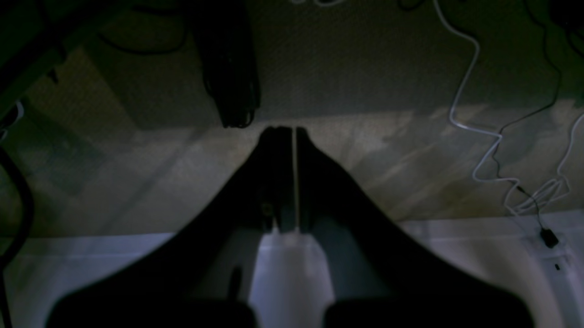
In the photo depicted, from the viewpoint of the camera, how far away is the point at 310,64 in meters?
0.586

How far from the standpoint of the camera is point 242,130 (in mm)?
732

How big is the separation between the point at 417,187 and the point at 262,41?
2.554ft

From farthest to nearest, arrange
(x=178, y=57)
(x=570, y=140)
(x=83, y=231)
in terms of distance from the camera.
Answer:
(x=83, y=231) > (x=570, y=140) > (x=178, y=57)

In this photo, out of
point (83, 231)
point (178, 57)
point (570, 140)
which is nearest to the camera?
point (178, 57)

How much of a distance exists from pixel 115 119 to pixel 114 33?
248 millimetres

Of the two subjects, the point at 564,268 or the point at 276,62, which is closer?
the point at 276,62

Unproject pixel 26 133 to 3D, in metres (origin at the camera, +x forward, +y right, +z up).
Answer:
(0.705, -0.763, 0.088)

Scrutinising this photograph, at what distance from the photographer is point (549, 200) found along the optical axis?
109.4 cm

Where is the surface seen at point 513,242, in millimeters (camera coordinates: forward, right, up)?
(1168, 1045, -370)

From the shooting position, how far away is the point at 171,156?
0.800 metres

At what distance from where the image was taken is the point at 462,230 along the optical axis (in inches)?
47.30

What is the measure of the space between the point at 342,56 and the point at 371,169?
0.429 m

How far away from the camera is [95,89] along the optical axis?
0.619m

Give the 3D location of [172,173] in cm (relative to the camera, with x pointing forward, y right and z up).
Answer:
(85.9, -41.4, -3.1)

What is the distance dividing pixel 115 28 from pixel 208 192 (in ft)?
1.922

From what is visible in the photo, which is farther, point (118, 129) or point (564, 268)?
point (564, 268)

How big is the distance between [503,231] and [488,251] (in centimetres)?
13.2

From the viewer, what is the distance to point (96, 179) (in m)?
0.863

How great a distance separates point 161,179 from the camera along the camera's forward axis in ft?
2.890

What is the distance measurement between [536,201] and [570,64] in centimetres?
74.6

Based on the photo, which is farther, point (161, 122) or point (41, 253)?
point (41, 253)

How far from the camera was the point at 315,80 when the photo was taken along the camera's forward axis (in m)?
0.617
